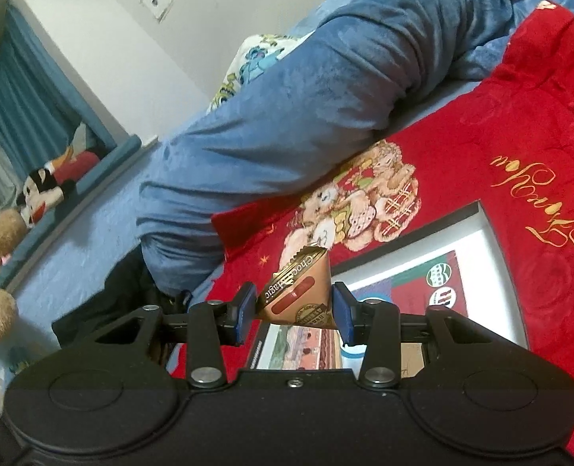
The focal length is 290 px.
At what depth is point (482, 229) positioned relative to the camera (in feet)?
0.899

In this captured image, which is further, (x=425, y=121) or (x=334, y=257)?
(x=425, y=121)

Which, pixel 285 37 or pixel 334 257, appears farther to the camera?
pixel 285 37

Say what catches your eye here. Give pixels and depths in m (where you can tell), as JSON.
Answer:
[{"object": "Choco Magic packet", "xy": [300, 294], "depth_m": 0.131}, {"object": "box", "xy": [502, 271]}]

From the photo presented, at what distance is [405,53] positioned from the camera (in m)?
0.478

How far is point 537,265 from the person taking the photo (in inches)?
7.81

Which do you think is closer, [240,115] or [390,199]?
[390,199]

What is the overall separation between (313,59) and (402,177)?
0.290 meters

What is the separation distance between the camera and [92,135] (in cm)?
112.8

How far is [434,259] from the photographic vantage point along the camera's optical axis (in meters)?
0.302

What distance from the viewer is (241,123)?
0.615 metres

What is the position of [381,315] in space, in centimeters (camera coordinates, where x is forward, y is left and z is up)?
(8.6, -2.9, -2.6)

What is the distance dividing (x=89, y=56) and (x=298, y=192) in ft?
4.018

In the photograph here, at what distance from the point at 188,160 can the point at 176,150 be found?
7.9cm

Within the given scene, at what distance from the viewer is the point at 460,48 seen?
47.3 cm

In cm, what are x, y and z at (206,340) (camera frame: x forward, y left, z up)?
(7.3, 2.1, -2.9)

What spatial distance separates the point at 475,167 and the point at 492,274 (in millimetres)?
184

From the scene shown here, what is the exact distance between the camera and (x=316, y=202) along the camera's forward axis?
2.098 ft
